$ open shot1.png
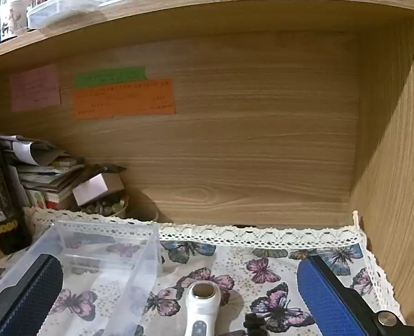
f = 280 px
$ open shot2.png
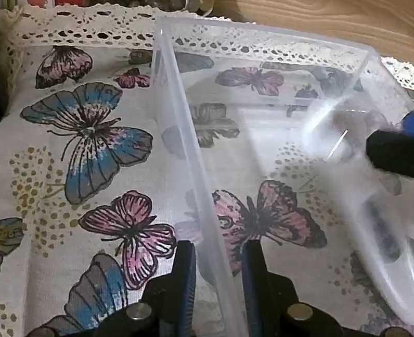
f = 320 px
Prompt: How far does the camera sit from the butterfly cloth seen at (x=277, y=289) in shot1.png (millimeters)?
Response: 335 millimeters.

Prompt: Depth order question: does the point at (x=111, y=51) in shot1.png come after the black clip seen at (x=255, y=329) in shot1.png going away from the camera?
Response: Yes.

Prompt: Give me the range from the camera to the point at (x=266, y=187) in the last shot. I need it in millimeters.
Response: 198 millimeters.

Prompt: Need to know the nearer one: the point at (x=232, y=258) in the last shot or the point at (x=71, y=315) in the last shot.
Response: The point at (x=71, y=315) in the last shot.

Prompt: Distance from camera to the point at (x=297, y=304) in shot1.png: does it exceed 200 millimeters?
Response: Yes.

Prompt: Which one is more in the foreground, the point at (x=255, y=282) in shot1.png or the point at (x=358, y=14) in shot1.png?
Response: The point at (x=358, y=14) in shot1.png.

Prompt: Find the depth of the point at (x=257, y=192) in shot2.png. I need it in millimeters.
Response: 194 millimeters.

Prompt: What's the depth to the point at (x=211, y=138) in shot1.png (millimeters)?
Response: 475 millimeters.

